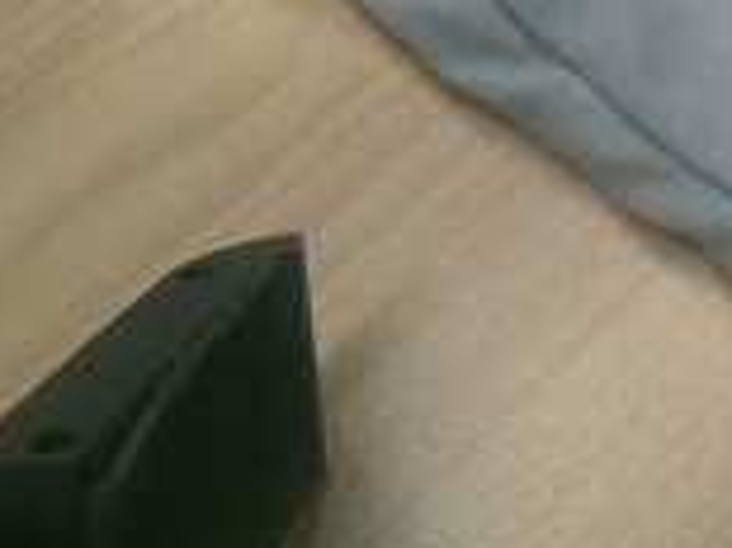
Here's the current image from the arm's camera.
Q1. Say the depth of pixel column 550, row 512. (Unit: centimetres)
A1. Close to 10 centimetres.

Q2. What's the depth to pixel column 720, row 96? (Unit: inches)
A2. The camera is 4 inches from pixel column 720, row 96.

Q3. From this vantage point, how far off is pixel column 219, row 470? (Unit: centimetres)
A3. That's 8 centimetres.

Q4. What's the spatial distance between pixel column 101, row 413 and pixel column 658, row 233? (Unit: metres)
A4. It's about 0.07 metres.

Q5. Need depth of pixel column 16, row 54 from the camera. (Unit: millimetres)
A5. I'd say 139 millimetres.

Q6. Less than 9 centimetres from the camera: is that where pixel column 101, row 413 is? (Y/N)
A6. Y

